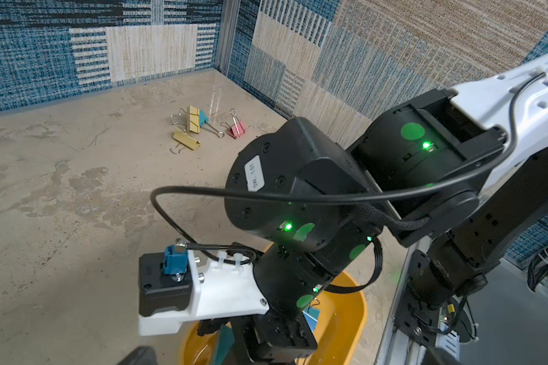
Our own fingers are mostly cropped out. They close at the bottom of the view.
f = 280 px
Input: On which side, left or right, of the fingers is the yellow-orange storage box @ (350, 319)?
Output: Right
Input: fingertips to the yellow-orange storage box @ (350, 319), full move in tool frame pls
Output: Right by 8.5 cm, down by 23.2 cm and forward by 22.2 cm
